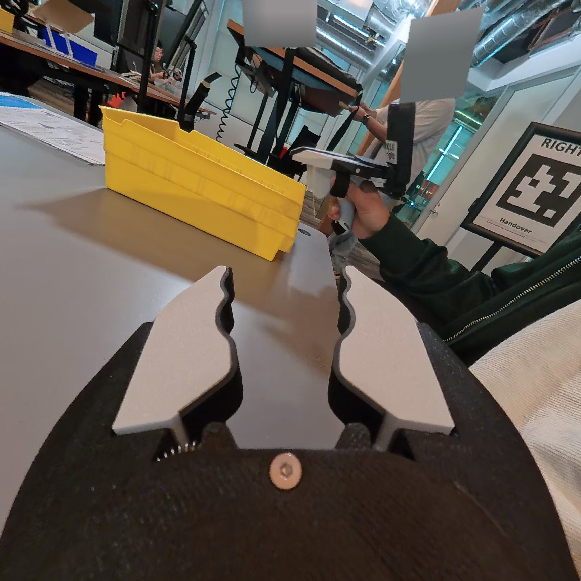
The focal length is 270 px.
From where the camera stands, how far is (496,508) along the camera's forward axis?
1.93 inches

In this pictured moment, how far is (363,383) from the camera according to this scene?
0.071 meters

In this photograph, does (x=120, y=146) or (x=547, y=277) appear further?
(x=120, y=146)

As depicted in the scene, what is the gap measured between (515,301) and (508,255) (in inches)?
106.98

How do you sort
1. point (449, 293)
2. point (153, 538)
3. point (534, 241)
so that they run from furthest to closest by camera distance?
point (534, 241)
point (449, 293)
point (153, 538)

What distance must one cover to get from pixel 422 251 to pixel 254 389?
1.246 ft

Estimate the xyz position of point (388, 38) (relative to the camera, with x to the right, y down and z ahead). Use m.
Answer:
(1.507, -3.851, 4.070)

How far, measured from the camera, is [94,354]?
7.05 inches

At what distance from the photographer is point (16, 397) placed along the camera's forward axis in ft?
0.465

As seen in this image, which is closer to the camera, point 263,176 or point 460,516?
point 460,516

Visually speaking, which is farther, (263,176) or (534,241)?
(534,241)

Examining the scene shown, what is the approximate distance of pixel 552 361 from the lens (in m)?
0.233

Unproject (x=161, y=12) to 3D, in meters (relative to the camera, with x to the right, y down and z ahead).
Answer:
(-0.488, -1.054, 1.009)

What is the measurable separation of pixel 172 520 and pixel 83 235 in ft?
1.040

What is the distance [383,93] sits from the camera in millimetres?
4547

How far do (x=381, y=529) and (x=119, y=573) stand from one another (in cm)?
3.9

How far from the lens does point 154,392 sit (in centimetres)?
6.9

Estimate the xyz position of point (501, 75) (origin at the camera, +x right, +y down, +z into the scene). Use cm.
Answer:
(252.4, -257.3, 319.7)

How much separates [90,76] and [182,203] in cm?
274.8

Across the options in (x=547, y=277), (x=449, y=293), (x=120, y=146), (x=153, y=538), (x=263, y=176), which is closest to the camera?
(x=153, y=538)

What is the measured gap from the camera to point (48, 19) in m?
1.759

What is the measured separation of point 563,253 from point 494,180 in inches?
23.70

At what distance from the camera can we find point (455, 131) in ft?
12.672
